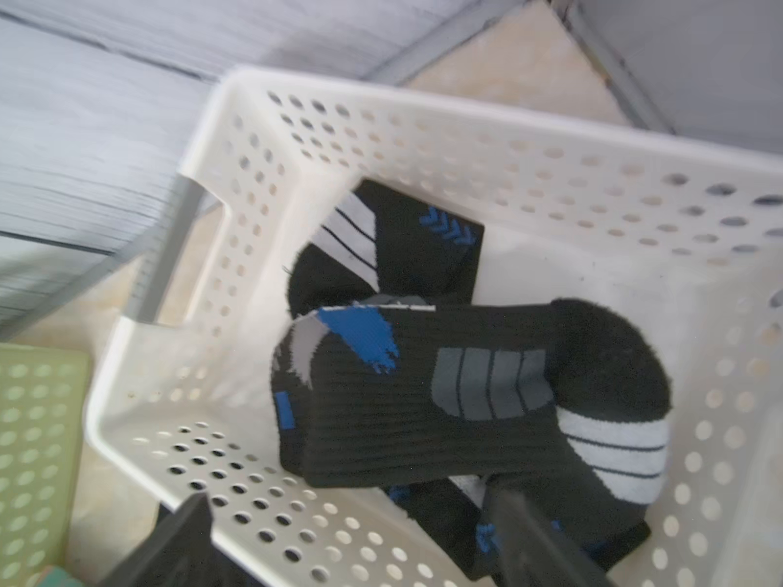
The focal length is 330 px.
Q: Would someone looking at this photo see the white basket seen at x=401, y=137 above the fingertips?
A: Yes.
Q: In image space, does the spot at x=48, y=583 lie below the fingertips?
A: Yes.
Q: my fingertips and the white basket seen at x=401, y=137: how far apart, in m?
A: 0.156 m.
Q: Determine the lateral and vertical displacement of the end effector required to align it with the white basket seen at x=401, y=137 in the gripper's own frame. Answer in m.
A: Right: 0.022 m, up: 0.087 m.
